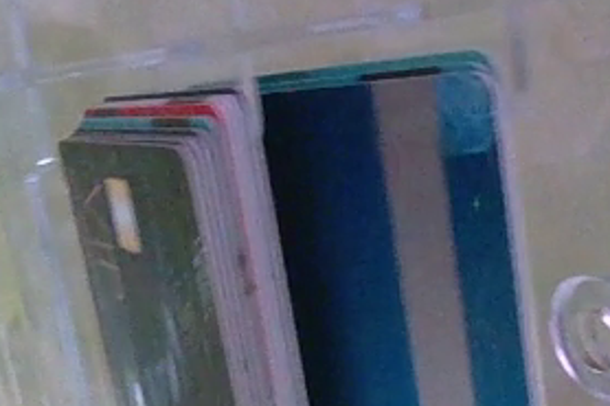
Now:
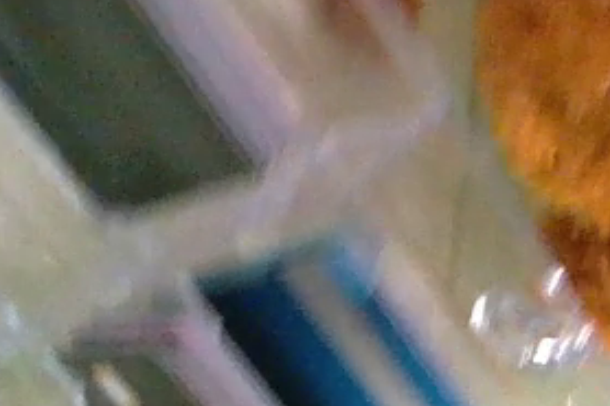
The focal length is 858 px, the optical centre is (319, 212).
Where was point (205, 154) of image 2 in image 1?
moved
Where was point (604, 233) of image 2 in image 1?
out of view
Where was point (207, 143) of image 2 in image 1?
moved
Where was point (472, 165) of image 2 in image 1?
out of view
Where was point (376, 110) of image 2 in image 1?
out of view
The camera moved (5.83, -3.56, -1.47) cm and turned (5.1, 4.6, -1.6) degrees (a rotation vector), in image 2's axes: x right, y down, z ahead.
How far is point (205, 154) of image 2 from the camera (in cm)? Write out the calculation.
Same point in image 1: it moved, so can't triangulate
Depth ≈ 12.6 cm
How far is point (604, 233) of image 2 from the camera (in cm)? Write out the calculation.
Same point in image 1: out of view, so can't triangulate
Depth ≈ 22.1 cm
